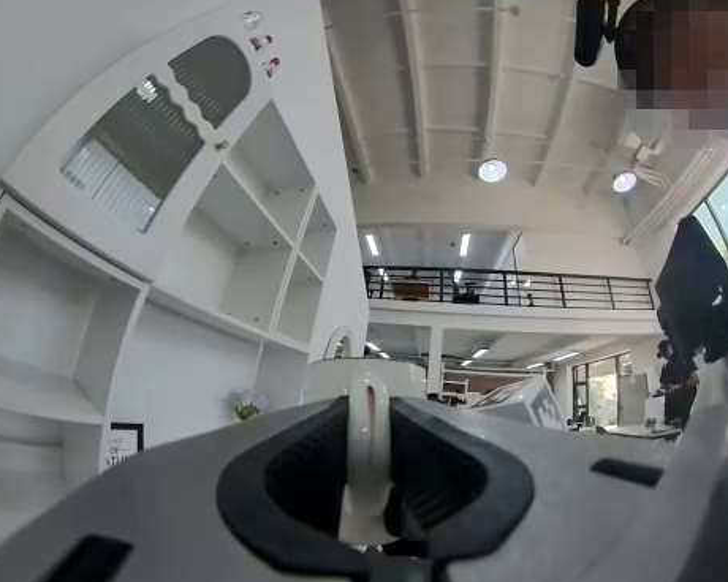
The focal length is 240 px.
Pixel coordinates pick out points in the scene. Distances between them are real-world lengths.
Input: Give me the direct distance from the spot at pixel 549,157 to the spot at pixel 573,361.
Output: around 544 centimeters
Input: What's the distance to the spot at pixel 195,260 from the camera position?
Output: around 67 centimeters
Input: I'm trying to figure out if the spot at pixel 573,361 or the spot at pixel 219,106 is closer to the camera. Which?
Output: the spot at pixel 219,106
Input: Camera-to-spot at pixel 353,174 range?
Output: around 562 centimeters
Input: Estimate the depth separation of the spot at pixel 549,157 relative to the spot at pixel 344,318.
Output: around 195 centimeters
